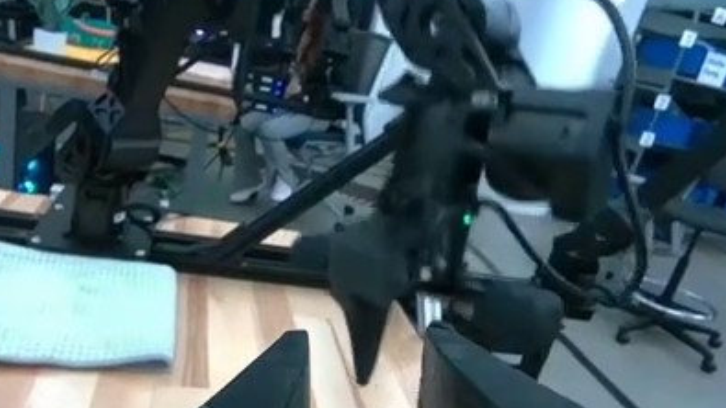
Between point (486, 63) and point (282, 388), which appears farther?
point (486, 63)

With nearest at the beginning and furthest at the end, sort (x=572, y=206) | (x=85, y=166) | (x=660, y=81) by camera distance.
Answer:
(x=572, y=206)
(x=85, y=166)
(x=660, y=81)

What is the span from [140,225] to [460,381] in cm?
64.6

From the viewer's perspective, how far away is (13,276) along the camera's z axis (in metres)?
0.54

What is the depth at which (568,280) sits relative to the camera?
84.1 cm

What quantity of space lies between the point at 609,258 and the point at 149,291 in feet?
1.98

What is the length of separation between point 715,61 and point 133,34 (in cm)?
544.8

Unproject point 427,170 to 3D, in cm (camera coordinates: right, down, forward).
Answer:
(3.9, -2.0, 37.8)

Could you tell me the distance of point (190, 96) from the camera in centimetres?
196.9

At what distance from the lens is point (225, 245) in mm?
705

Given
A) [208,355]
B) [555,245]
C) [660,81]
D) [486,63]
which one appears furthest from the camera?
[660,81]

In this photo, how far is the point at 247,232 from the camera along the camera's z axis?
2.329ft

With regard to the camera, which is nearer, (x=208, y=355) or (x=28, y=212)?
(x=208, y=355)

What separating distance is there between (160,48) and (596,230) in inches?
22.62

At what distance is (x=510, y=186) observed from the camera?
35.8 centimetres

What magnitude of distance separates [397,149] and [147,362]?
28.9 centimetres

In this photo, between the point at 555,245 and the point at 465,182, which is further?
the point at 555,245

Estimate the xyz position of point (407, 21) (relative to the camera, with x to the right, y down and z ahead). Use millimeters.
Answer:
(26, -113, 386)

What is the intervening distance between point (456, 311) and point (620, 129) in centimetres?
14.5

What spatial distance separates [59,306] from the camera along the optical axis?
0.52 metres

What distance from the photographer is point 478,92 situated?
14.33 inches

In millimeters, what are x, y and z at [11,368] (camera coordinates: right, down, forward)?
(-279, 130, 438)

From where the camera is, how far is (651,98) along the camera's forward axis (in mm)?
5212
